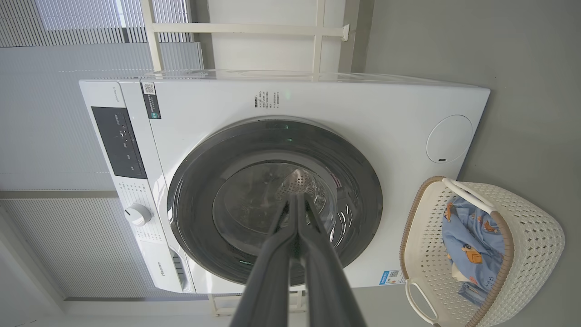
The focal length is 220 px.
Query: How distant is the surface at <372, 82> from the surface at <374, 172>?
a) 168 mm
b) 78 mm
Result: a
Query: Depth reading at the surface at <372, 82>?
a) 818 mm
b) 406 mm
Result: b
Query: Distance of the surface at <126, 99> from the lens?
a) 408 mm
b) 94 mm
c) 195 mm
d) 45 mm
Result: a
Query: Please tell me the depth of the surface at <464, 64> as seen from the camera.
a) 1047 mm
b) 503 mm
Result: b
